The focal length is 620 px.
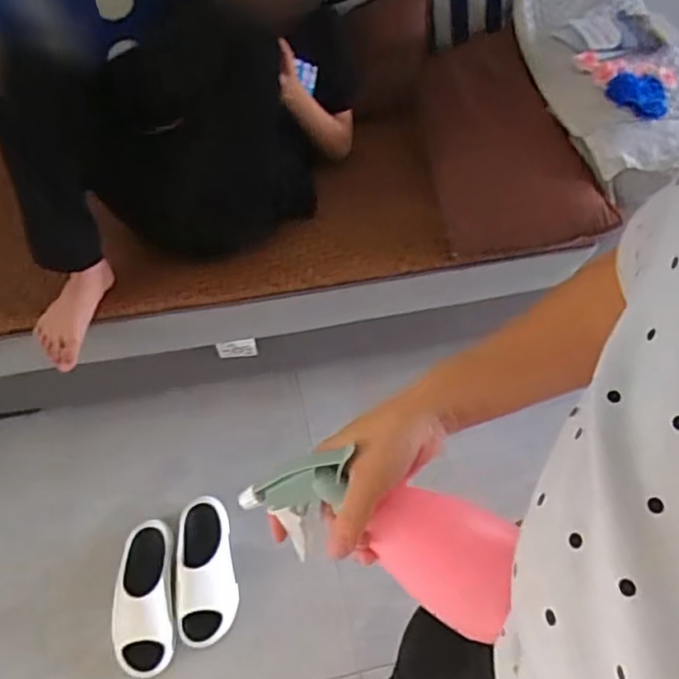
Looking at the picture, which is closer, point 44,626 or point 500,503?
point 500,503

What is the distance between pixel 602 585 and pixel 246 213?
139.4cm

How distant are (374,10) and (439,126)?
0.301 m

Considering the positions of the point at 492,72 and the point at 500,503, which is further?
the point at 492,72

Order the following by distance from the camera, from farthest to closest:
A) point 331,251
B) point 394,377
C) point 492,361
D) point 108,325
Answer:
point 394,377 → point 331,251 → point 108,325 → point 492,361

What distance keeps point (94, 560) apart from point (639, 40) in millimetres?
1560

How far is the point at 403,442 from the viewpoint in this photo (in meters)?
0.407

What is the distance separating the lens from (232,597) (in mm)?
1202

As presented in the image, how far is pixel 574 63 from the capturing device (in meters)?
1.321

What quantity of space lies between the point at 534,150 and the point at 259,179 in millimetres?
679

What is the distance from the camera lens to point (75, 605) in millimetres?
1210

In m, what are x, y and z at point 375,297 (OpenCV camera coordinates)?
(0.071, -0.084, 1.236)

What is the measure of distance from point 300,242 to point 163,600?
0.728 m

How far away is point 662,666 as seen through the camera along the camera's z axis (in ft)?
0.627

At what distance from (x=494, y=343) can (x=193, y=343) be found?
0.897 m

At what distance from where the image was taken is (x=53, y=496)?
4.079ft

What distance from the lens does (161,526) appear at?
1255 millimetres

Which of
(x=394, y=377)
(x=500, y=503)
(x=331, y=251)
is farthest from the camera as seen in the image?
(x=394, y=377)

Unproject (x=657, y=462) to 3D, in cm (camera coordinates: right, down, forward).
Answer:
(10.7, 4.2, 21.1)

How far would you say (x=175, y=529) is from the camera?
4.145 feet

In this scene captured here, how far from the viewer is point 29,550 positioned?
1220 mm

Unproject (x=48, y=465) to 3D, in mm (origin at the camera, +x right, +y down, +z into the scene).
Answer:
(-585, 254, 1255)

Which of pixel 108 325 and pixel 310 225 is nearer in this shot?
pixel 108 325
